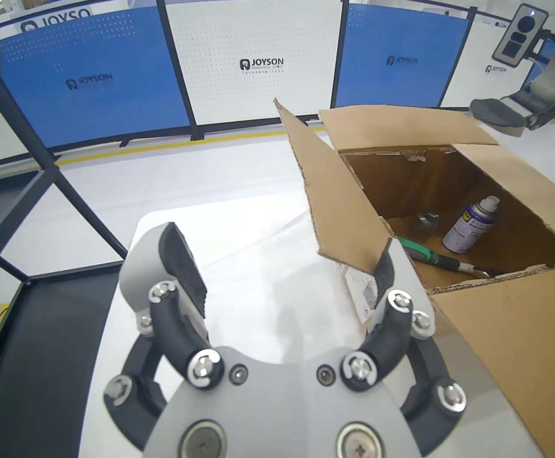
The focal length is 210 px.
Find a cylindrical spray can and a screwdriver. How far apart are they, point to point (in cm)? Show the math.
Cylindrical spray can: pixel (471, 225), depth ~ 31.6 cm
Screwdriver: pixel (427, 255), depth ~ 34.3 cm
Gap across the image ~ 7.4 cm
Depth gap = 34.3 - 31.6 = 2.7 cm
Total distance = sqrt(gap across the image**2 + depth gap**2) = sqrt(7.4**2 + 2.7**2) = 7.9 cm
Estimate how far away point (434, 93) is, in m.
2.463
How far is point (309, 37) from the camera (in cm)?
181.7
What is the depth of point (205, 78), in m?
1.821
